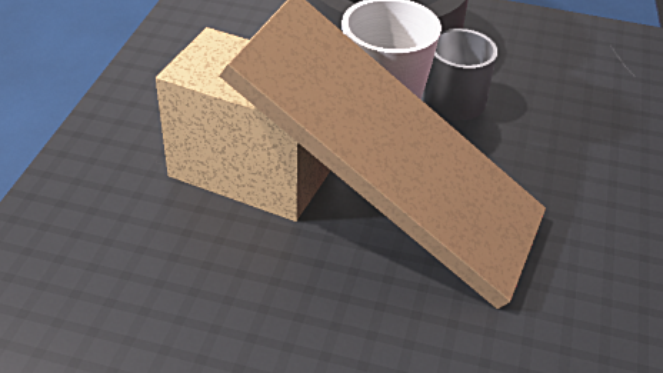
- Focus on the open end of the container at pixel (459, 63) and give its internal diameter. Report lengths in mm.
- 35 millimeters
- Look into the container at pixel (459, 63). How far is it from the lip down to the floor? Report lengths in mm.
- 32 millimeters
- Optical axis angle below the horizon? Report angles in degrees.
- 44°
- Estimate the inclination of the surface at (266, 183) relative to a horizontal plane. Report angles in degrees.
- 90°
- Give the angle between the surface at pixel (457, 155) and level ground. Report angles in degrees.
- 31°
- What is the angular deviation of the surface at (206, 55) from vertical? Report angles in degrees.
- 90°
